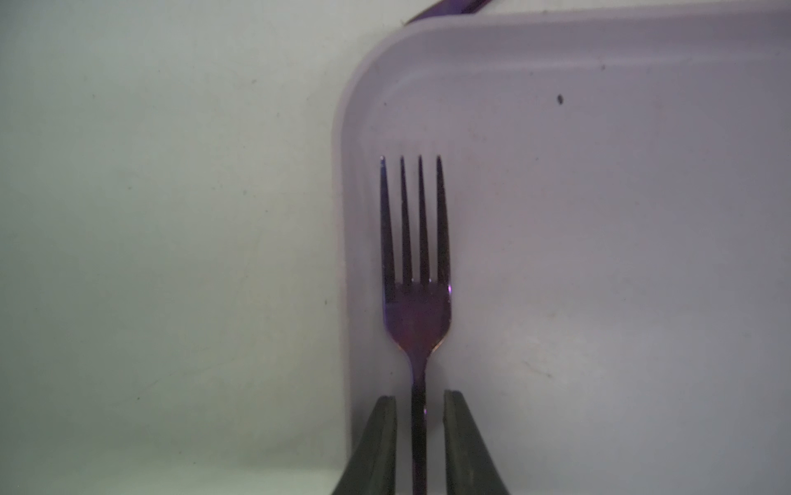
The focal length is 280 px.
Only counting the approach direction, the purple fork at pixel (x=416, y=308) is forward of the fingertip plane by 0.5 in.
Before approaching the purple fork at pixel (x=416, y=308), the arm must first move 0.2 in right and 1.1 in up.
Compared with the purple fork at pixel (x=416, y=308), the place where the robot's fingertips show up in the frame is lower.
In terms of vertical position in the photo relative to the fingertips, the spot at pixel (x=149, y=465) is further down.
